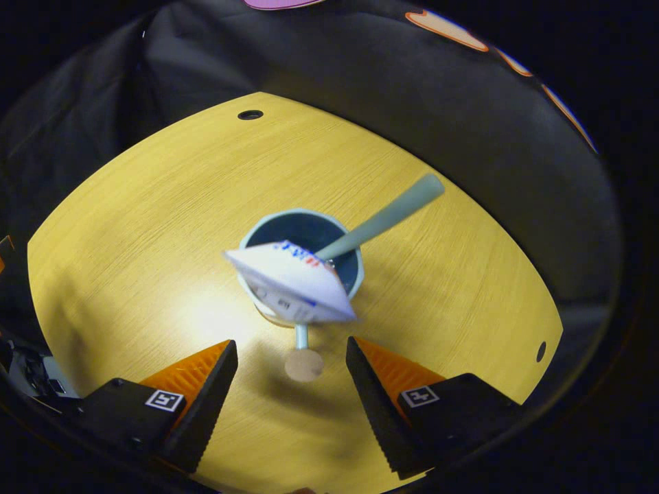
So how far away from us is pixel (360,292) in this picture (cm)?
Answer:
24.2 cm
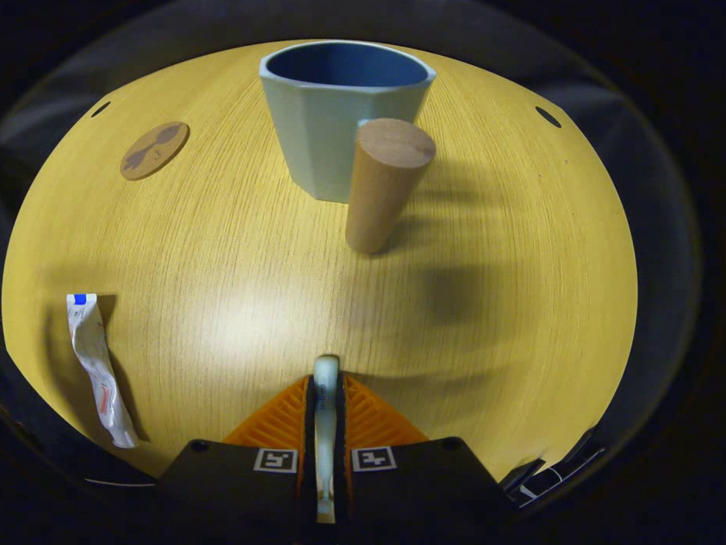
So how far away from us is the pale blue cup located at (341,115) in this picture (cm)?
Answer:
7.5 cm
